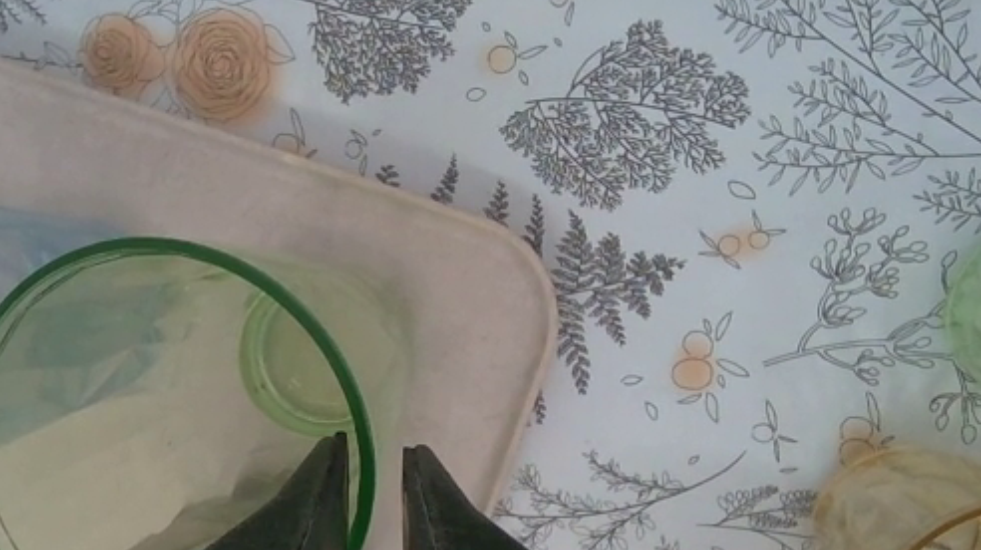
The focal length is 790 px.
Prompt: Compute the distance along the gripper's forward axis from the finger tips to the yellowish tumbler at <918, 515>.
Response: Approximately 13 millimeters.

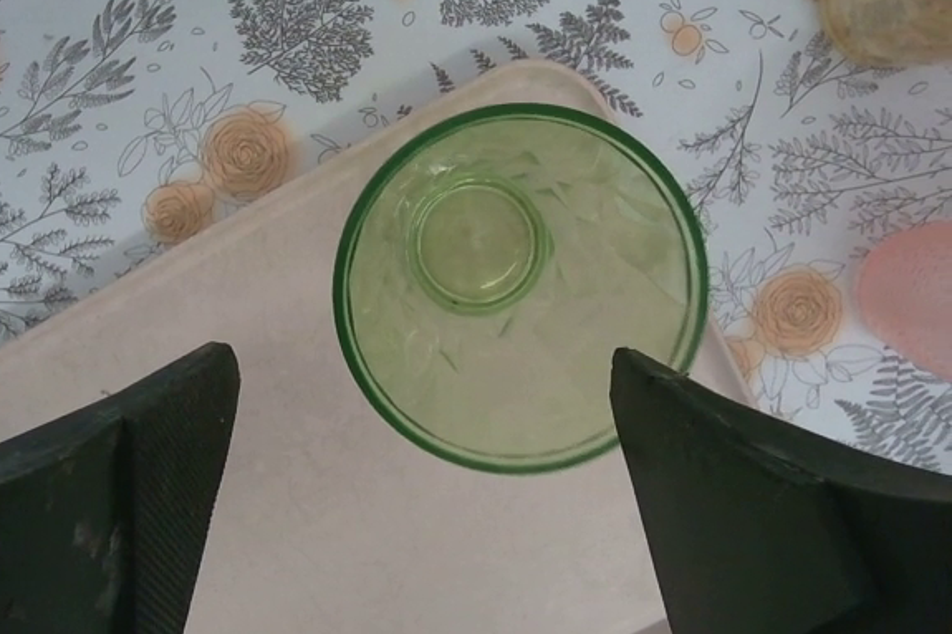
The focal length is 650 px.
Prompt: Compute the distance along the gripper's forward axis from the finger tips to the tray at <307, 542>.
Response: Approximately 17 millimeters.

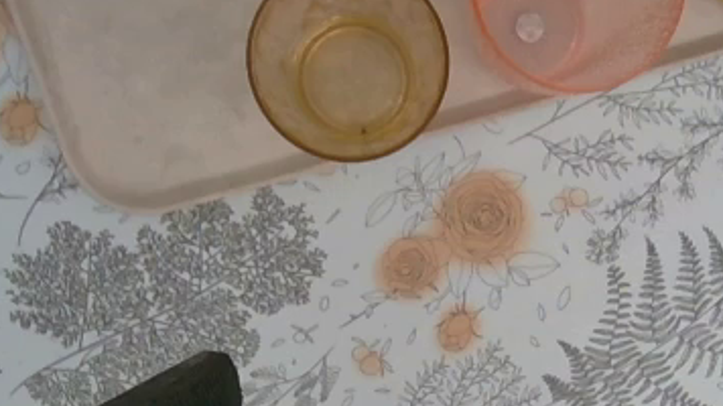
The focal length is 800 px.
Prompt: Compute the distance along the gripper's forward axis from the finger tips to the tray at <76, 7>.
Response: Approximately 229 millimeters.

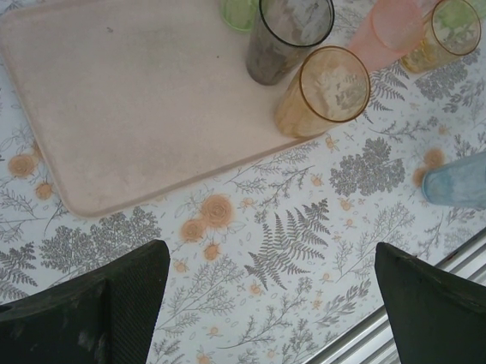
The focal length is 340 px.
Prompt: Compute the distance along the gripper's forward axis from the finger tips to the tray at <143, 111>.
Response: Approximately 295 millimeters.

